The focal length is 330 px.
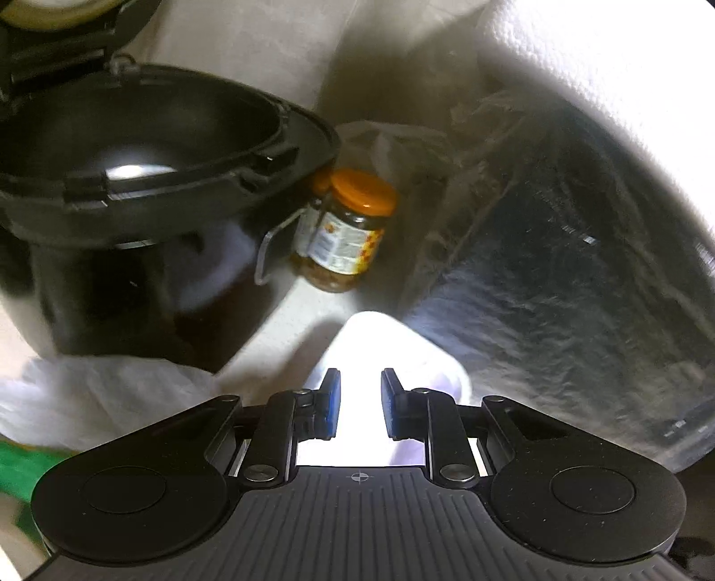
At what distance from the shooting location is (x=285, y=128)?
20.5cm

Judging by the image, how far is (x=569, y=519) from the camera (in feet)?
0.135

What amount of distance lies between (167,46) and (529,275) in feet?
1.696

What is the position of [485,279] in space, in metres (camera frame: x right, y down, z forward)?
(0.087, -0.011, 0.219)

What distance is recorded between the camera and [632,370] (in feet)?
0.666

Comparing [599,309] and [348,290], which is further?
[348,290]

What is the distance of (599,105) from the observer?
0.357ft

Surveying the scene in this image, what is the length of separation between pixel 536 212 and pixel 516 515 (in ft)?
0.598

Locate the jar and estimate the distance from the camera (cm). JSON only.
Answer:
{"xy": [349, 237], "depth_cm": 30.3}

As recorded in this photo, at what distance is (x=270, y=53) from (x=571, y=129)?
32.0cm

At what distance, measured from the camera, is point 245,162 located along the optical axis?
0.497 ft

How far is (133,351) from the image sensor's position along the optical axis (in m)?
0.128

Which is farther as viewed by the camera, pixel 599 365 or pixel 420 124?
pixel 420 124

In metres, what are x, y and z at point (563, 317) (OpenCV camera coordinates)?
(0.149, 0.017, 0.209)

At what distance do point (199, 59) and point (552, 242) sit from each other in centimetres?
44.5

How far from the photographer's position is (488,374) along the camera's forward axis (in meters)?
0.260

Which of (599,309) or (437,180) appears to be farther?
(437,180)

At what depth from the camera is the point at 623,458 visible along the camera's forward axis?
0.172 ft
